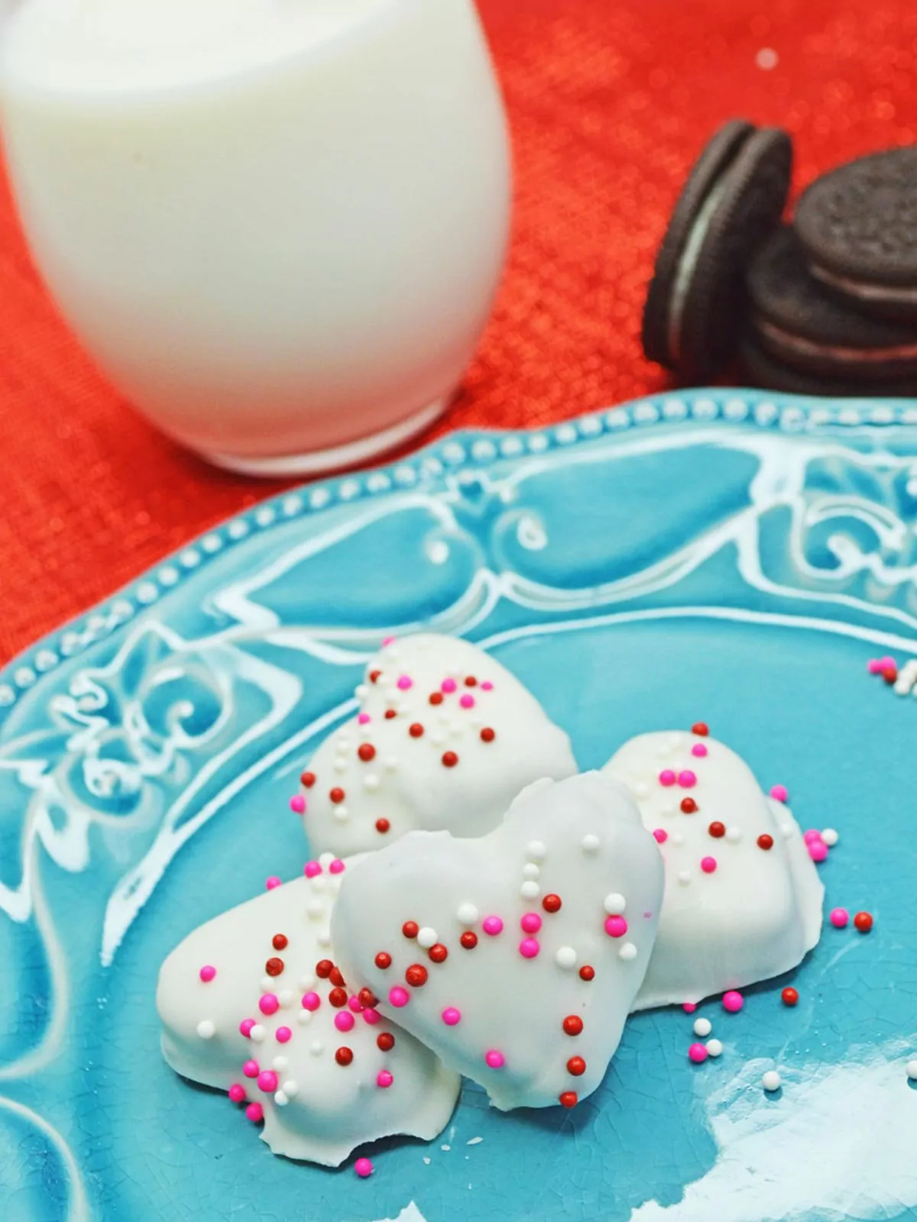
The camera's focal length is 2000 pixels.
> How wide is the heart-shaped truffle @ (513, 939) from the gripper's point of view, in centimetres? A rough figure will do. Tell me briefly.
Measured across, the heart-shaped truffle @ (513, 939) comes to 4 cm.
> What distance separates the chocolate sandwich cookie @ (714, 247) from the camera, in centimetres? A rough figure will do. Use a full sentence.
From the viewpoint of this photo, the chocolate sandwich cookie @ (714, 247) is 33 cm away.
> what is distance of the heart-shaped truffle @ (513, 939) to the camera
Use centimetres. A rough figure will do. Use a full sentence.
Looking through the camera, the heart-shaped truffle @ (513, 939) is about 25 cm away.
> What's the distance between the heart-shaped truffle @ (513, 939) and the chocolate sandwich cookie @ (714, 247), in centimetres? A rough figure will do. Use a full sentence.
The distance from the heart-shaped truffle @ (513, 939) to the chocolate sandwich cookie @ (714, 247) is 13 cm.
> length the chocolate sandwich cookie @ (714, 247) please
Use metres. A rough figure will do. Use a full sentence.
Based on the photo, the length of the chocolate sandwich cookie @ (714, 247) is estimated at 0.04 m.
